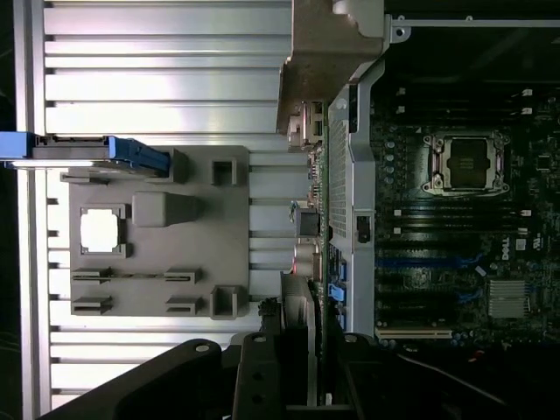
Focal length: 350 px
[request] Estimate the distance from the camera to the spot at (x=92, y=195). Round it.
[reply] The camera is 41 centimetres from the spot at (x=92, y=195).
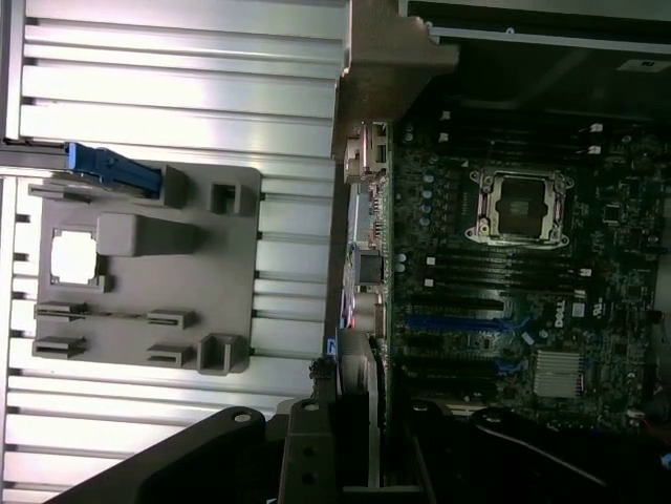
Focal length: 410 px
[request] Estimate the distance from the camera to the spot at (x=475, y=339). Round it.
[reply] The camera is 40 centimetres from the spot at (x=475, y=339).
